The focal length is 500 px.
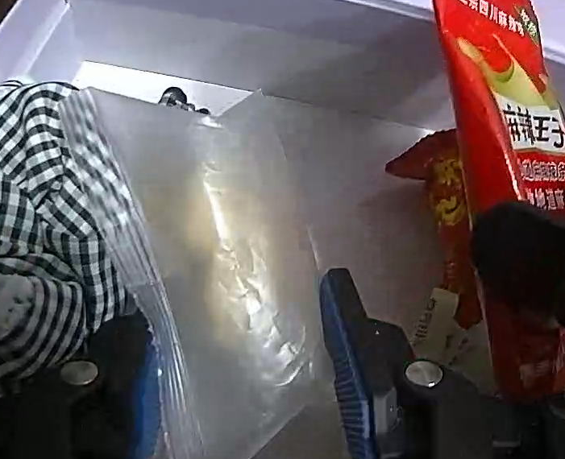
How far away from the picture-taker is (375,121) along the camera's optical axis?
0.193 metres

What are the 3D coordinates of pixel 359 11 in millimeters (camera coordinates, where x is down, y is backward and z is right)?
(-70, -148, 26)

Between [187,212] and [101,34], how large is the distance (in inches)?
4.19

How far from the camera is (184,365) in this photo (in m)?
0.103

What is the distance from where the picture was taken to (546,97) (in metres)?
0.116

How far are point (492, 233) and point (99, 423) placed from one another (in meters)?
0.079

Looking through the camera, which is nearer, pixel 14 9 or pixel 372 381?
pixel 372 381

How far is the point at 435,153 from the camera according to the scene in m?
0.161

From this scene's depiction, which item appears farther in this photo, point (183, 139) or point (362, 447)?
point (183, 139)

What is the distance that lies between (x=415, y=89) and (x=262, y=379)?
0.119m

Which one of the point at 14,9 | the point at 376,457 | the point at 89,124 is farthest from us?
the point at 14,9

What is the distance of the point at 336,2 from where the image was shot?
5.77 inches

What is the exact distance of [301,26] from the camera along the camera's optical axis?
158mm

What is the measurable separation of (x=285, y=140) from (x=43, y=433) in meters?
0.141

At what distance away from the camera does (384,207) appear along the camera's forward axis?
0.584 ft

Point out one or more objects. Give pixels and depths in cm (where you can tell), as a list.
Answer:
- clear zip bag (233, 267)
- red snack packet (507, 106): 10.2 cm
- white open box (22, 33): 13.4 cm
- small red packet (434, 171): 16.0 cm

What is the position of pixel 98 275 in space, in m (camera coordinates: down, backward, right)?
(0.010, -0.090, -0.035)

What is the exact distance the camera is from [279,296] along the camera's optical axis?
0.120m
